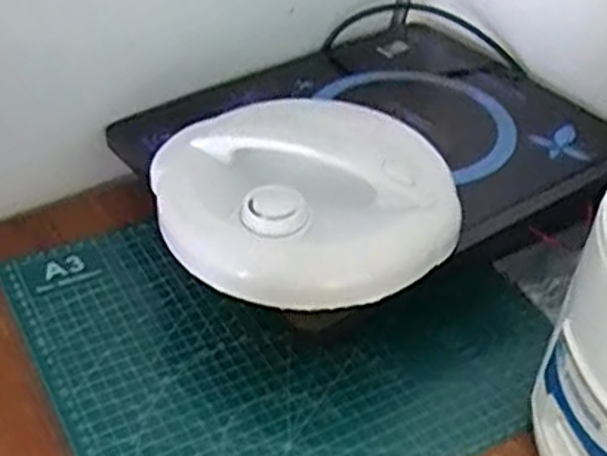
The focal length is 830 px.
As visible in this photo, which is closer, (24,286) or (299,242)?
(299,242)

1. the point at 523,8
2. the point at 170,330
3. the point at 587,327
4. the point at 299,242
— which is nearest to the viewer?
the point at 587,327

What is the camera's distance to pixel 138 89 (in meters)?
0.638

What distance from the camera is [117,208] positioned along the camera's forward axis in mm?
706

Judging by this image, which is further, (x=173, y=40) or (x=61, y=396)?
(x=173, y=40)

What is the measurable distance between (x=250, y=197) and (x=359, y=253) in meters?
0.077

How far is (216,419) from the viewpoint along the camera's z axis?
0.523m

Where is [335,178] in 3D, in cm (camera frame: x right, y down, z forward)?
(2.1, -3.3, 54.6)

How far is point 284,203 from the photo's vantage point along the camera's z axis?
516 mm

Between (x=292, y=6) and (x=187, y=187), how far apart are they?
0.810 ft

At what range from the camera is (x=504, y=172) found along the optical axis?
0.623 m

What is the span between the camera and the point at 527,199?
604 mm

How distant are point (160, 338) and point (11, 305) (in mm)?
110

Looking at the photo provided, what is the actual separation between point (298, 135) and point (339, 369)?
166 mm

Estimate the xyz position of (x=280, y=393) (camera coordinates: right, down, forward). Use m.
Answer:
(-0.015, 0.107, 0.541)

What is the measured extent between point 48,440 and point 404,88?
1.523ft

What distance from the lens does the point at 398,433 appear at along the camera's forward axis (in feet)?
1.715

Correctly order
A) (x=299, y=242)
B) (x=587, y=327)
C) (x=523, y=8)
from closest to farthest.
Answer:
1. (x=587, y=327)
2. (x=299, y=242)
3. (x=523, y=8)

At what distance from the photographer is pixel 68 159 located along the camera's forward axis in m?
0.665

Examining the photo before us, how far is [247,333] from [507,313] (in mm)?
194

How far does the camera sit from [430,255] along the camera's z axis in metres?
0.531

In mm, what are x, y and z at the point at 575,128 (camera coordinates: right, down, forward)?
(225, -83, 682)

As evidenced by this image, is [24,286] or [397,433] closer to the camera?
[397,433]
